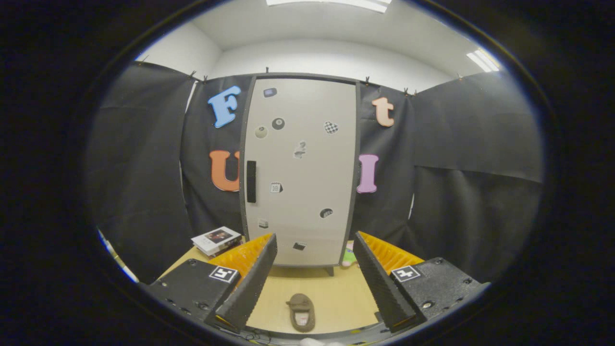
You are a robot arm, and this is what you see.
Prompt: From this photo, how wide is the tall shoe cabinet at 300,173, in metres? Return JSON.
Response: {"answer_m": 0.36}

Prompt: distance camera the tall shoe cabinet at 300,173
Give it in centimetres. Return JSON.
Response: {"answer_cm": 46}

